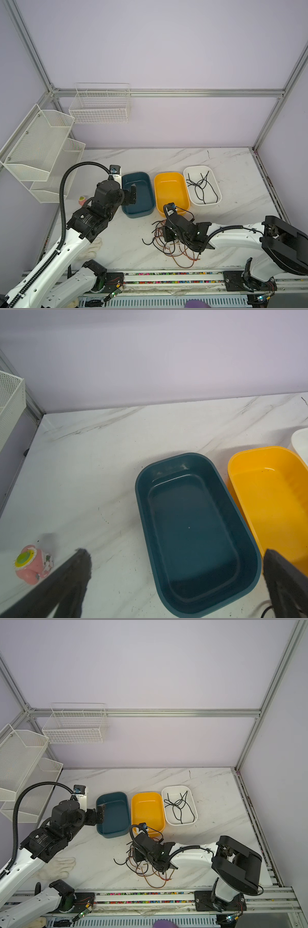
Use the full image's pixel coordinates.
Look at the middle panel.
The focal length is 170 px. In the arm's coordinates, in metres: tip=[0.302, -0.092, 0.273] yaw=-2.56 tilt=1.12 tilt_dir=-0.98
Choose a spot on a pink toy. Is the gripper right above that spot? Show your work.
Pink toy: at (31, 563)
Going straight down, the gripper lands at: (178, 591)
Error right in the image ≈ -0.228 m
Error up in the image ≈ 0.032 m
Image right, in the arm's axes = (cos(yaw), sin(yaw)) = (cos(-2.56), sin(-2.56)) = (-0.836, -0.549)
Image up, in the arm's axes = (-sin(yaw), cos(yaw)) = (0.549, -0.836)
Move = error right × image right + error up × image up = -0.228 × (-0.836, -0.549) + 0.032 × (0.549, -0.836) = (0.208, 0.098) m
New position = tip + move = (0.302, -0.092) + (0.208, 0.098) = (0.510, 0.006) m
Distance to move = √(0.208² + 0.098²) = 0.230 m
Lined up (within 0.02 m)? 0.230 ≥ 0.02, so no
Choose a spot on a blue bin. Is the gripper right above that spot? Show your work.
Blue bin: at (193, 523)
Going straight down, the gripper lands at: (178, 591)
Error right in the image ≈ 0.030 m
Error up in the image ≈ 0.104 m
Image right, in the arm's axes = (cos(yaw), sin(yaw)) = (cos(-2.56), sin(-2.56)) = (-0.836, -0.549)
Image up, in the arm's axes = (-sin(yaw), cos(yaw)) = (0.549, -0.836)
Move = error right × image right + error up × image up = 0.030 × (-0.836, -0.549) + 0.104 × (0.549, -0.836) = (0.032, -0.103) m
New position = tip + move = (0.302, -0.092) + (0.032, -0.103) = (0.334, -0.195) m
Distance to move = √(0.032² + (-0.103)²) = 0.108 m
Lined up (within 0.02 m)? 0.108 ≥ 0.02, so no
